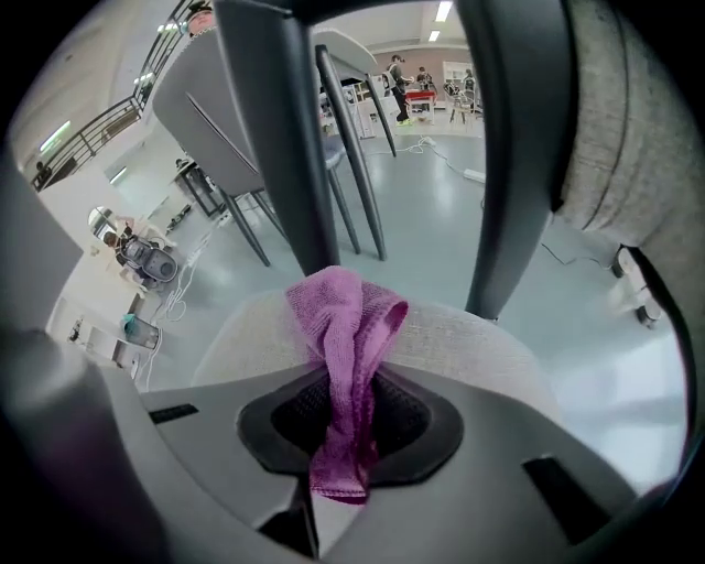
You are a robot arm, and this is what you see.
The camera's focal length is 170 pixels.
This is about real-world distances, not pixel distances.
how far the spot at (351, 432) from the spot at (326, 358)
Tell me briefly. About 5.0 cm.
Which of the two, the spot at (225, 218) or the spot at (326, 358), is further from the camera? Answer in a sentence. The farther one is the spot at (225, 218).
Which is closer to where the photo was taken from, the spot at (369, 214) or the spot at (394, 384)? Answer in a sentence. I'd say the spot at (394, 384).
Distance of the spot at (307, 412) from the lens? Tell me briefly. Roughly 6.5 cm.
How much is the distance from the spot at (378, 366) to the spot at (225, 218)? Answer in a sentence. They're about 218.2 cm apart.
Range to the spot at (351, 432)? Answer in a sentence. Its depth is about 7.6 cm.
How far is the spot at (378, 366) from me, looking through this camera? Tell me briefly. Roughly 8.6 cm from the viewpoint.
